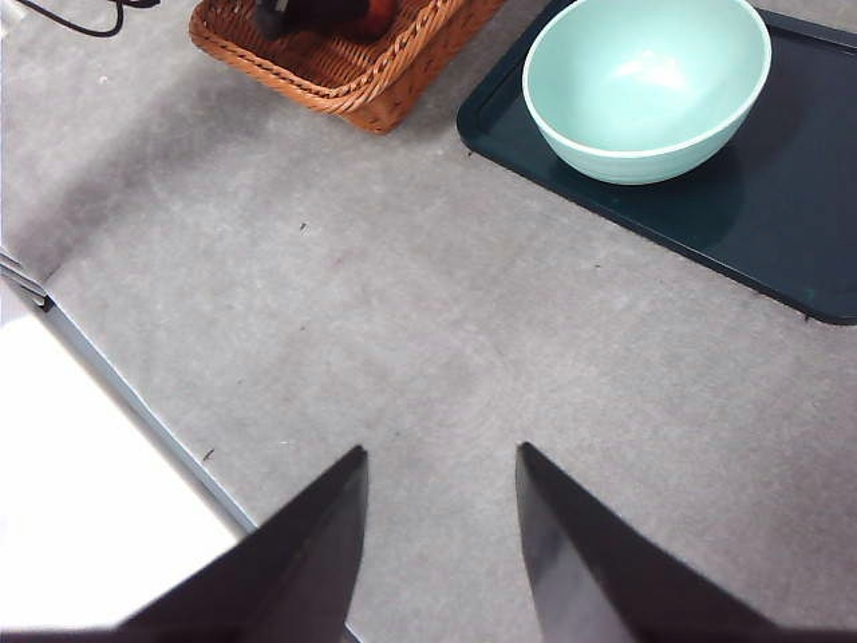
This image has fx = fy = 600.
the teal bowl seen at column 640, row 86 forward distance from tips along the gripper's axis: 28.5 cm
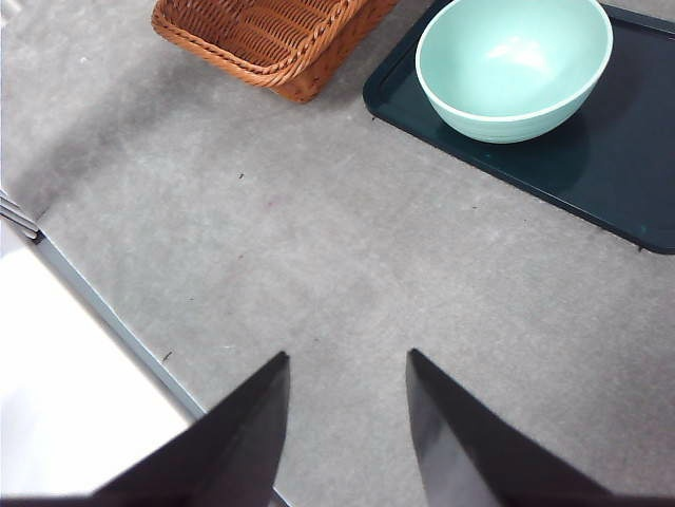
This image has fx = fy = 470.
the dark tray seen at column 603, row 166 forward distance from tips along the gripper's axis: 20.9 cm
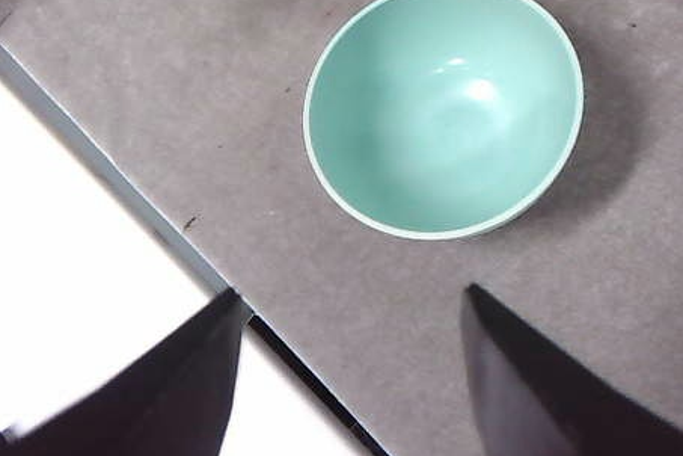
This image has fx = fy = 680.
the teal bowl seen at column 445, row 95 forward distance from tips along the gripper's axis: 22.1 cm
